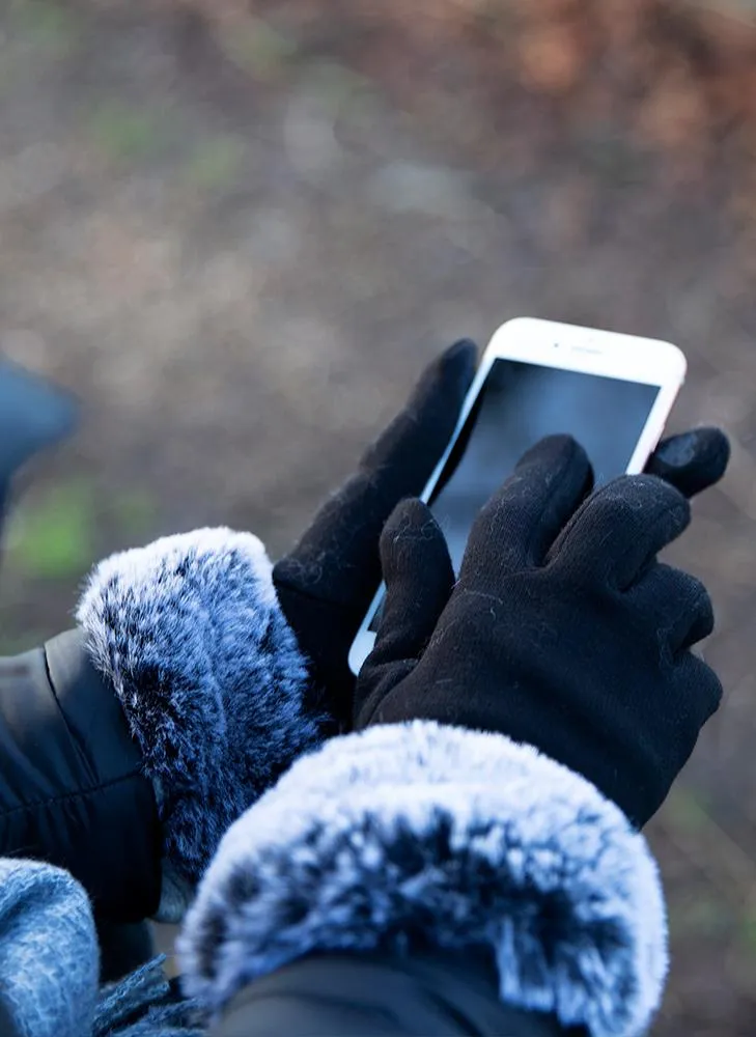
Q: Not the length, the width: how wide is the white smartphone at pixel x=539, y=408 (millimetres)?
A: 67mm.
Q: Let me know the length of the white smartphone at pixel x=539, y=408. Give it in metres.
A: 0.165m.
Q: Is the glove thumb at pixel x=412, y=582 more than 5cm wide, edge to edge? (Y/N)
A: N.
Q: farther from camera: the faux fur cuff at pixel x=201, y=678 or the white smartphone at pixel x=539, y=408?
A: The white smartphone.
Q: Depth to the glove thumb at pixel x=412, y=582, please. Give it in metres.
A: 0.522m.
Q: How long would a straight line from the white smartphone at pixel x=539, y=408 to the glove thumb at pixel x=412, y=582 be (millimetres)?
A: 125mm.
